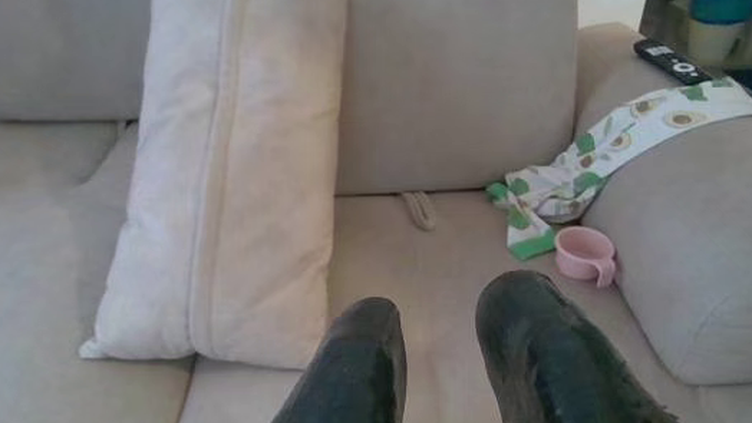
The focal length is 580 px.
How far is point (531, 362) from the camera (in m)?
0.073
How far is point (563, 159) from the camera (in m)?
0.882
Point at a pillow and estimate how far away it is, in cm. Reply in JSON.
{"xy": [226, 237], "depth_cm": 63.5}
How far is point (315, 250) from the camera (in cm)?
67.5
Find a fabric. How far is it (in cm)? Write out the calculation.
Pixel: (554, 194)
Edges: (508, 225), (735, 83)
Apparent span = sqrt((735 - 508)^2 + (225 - 83)^2) = 268 px
Real span ≈ 38.4 cm
Depth = focal length * real span / apparent span = 580 * 38.4 / 268 = 83.1 cm
